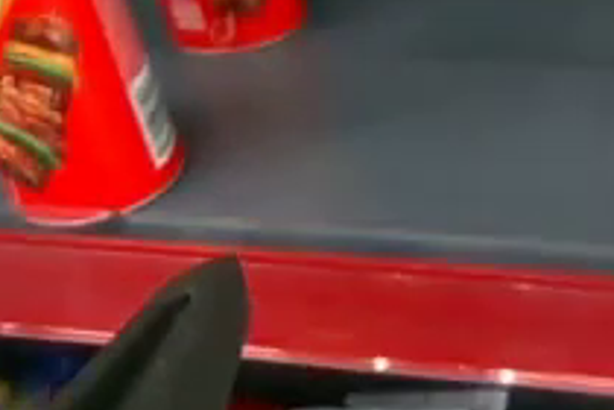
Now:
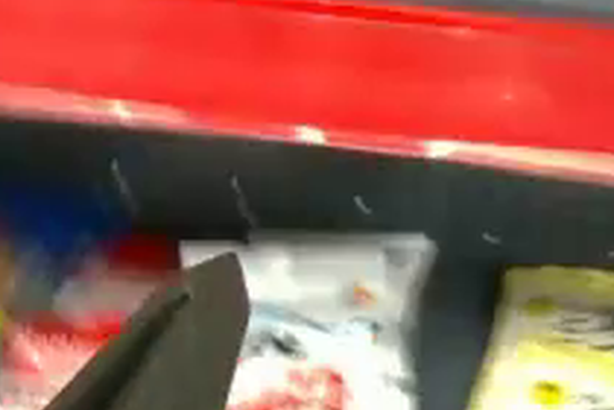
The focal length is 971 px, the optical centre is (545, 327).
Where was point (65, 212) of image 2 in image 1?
hidden
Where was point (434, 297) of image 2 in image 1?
out of view
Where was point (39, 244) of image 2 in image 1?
out of view
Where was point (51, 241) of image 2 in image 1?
out of view
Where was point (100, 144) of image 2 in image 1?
hidden
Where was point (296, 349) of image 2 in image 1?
out of view
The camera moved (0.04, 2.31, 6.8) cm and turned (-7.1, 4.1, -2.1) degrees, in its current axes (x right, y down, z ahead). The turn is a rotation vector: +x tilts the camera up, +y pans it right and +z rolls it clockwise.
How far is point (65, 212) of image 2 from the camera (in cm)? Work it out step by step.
In image 1: hidden, so can't triangulate
Depth by eye ≈ 75.5 cm
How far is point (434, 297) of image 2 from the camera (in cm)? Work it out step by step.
In image 1: out of view, so can't triangulate
Depth by eye ≈ 75.2 cm
